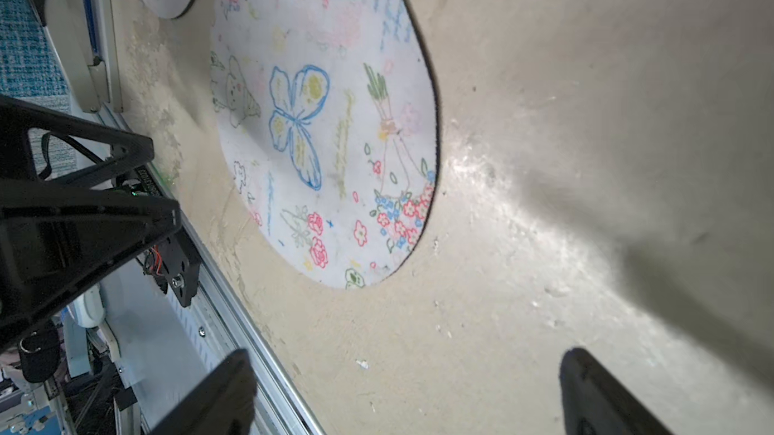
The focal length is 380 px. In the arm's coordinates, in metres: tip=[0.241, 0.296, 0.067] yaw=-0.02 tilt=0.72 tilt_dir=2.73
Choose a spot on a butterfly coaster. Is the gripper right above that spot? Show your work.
Butterfly coaster: at (325, 103)
Spot straight below the gripper: (505, 285)
Gap right in the image ≈ -0.096 m
Gap up in the image ≈ 0.057 m
Image right, in the arm's axes = (cos(yaw), sin(yaw)) = (cos(-0.02), sin(-0.02)) = (1.000, -0.020)
Image up, in the arm's axes = (-sin(yaw), cos(yaw)) = (0.020, 1.000)
Move = gap right × image right + gap up × image up = -0.096 × (1.000, -0.020) + 0.057 × (0.020, 1.000) = (-0.095, 0.059) m
New position = tip + move = (0.241, 0.296) + (-0.095, 0.059) = (0.146, 0.355) m
Length of the move = √((-0.095)² + 0.059²) = 0.112 m
Lined up (within 0.02 m)? 0.112 ≥ 0.02, so no
